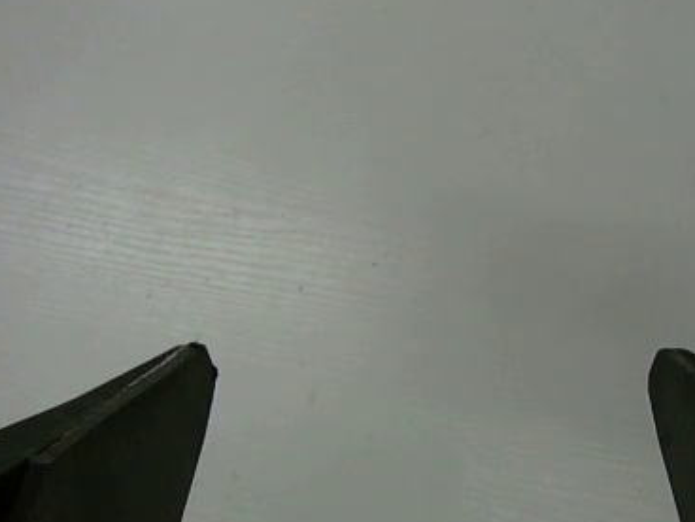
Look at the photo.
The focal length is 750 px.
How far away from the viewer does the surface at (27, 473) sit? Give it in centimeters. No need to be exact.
Estimated at 9 centimeters.
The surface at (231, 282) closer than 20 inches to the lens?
yes
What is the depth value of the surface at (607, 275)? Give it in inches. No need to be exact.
Maybe 14 inches.
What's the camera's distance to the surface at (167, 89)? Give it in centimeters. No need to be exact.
I'd say 39 centimeters.
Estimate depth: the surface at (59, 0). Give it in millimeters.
404 millimeters or so.
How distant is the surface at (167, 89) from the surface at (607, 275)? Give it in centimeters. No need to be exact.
Around 24 centimeters.
